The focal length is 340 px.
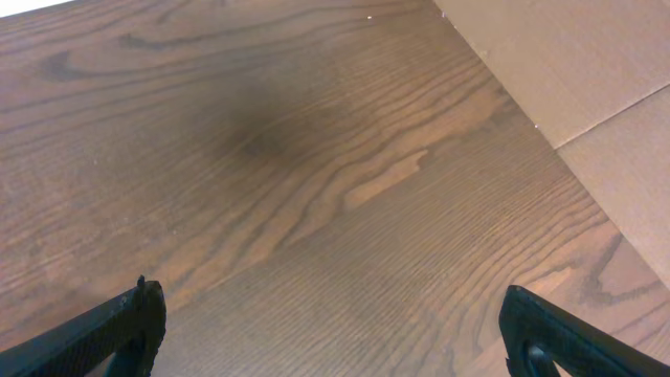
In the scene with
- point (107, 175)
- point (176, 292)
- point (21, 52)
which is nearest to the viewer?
point (176, 292)

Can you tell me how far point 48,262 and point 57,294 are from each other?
1.12 inches

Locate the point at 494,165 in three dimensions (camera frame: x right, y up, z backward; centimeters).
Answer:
(19.1, 2.5, -39.7)

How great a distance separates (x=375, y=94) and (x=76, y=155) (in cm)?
31.1

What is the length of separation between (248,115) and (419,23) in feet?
0.881

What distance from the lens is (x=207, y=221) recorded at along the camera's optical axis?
31.4cm

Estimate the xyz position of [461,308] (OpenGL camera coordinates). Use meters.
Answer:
(0.126, -0.118, -0.330)

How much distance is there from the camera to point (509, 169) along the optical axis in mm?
399

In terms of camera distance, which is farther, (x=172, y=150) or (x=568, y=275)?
(x=568, y=275)

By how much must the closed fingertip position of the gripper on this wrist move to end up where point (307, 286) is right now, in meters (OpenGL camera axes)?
(-0.022, -0.056, -0.216)

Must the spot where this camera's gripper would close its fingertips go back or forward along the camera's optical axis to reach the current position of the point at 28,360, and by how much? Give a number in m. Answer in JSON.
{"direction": "back", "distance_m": 0.039}

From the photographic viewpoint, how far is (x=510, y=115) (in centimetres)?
42.9

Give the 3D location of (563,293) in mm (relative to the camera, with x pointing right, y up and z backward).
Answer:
(246, -113, -357)

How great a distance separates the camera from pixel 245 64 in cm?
38.1

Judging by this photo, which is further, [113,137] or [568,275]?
[568,275]

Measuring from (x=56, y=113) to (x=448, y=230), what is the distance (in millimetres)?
406

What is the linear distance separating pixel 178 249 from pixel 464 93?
1.217 ft

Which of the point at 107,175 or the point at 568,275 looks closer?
the point at 107,175

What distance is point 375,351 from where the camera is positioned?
11.90 inches

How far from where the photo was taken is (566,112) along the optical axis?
0.394 meters

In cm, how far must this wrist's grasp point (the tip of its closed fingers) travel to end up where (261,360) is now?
22.6

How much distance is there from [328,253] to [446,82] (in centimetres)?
26.6

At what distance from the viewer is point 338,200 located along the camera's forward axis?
34.4cm

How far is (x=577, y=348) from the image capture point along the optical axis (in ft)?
0.220

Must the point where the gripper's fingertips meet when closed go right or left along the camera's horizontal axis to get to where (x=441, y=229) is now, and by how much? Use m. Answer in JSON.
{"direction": "right", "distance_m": 0.114}

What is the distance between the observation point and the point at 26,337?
260 millimetres

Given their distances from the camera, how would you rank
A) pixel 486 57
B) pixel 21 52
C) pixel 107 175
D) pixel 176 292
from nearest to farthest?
pixel 176 292 < pixel 107 175 < pixel 21 52 < pixel 486 57
